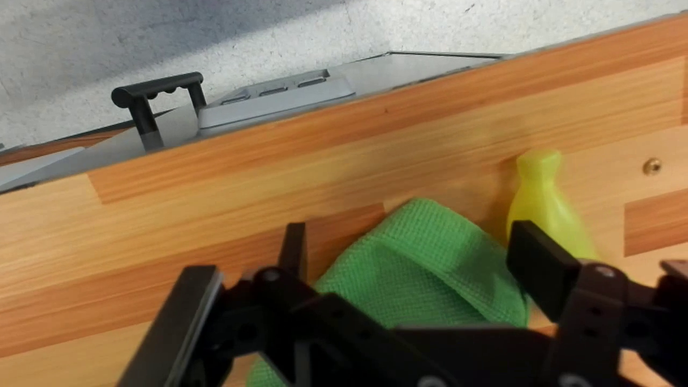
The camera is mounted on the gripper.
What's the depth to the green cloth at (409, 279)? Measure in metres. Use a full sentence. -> The green cloth at (409, 279) lies at roughly 0.16 meters from the camera.
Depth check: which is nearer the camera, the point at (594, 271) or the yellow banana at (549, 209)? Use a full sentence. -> Between the point at (594, 271) and the yellow banana at (549, 209), the one more in the foreground is the point at (594, 271).
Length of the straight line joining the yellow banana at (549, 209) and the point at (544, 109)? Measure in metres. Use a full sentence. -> The distance of the yellow banana at (549, 209) from the point at (544, 109) is about 0.04 meters.
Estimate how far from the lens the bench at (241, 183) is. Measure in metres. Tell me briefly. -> The depth of the bench at (241, 183) is 0.17 meters.
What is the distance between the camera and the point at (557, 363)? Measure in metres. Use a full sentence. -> From where the picture was taken, the point at (557, 363) is about 0.07 meters away.
